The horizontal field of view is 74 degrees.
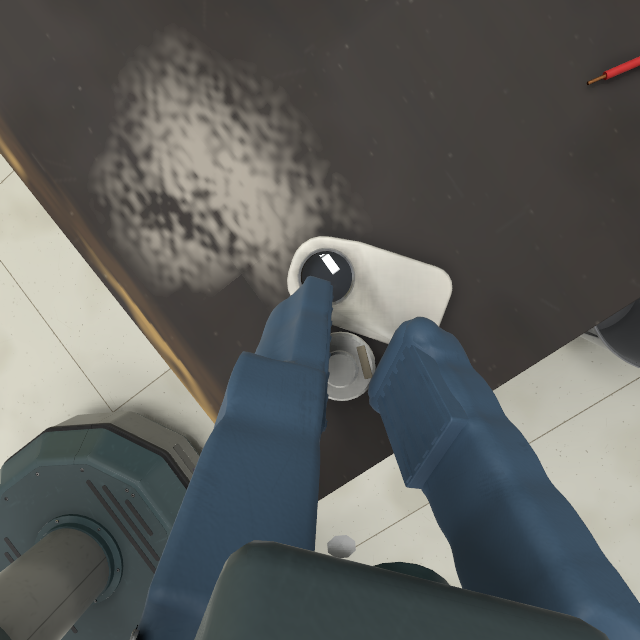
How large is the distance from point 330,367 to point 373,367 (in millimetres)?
15

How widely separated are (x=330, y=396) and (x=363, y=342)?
2.3cm

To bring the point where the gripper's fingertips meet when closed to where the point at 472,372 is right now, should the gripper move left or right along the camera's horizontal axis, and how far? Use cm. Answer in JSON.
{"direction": "right", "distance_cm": 4.4}

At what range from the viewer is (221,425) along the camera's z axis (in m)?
0.07

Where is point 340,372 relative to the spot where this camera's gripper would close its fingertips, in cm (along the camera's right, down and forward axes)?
(0.7, 1.8, -0.3)

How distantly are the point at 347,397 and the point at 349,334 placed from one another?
0.075ft

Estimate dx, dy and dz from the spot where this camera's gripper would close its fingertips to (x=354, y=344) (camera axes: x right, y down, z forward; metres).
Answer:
(0.012, 0.008, -0.001)

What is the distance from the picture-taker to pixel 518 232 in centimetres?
16.4

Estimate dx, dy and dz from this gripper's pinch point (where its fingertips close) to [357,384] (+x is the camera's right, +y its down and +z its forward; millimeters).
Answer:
(13, 22, 1)

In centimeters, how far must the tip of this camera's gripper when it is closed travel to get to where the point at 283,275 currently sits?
3.6

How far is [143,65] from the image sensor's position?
0.577 ft

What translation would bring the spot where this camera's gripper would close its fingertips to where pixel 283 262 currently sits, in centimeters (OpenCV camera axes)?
(-1.6, -2.5, 2.7)

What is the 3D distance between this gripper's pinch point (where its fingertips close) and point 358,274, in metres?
0.03

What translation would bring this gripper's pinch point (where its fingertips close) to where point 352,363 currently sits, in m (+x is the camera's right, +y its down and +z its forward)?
(0.011, 0.014, -0.004)

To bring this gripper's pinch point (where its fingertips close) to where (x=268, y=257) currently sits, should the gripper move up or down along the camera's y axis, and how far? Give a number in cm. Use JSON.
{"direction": "up", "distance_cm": 2.7}

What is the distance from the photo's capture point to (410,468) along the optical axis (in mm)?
117

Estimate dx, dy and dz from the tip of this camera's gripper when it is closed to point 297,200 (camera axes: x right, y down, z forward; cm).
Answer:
(-1.0, -5.0, 2.3)

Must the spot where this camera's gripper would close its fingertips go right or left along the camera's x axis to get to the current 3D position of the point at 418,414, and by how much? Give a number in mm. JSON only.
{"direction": "right", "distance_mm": 27}

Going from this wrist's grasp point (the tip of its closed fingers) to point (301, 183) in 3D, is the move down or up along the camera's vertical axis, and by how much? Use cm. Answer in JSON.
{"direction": "up", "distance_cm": 5.6}

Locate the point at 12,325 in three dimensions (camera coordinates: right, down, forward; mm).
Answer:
(-767, 14, 1057)
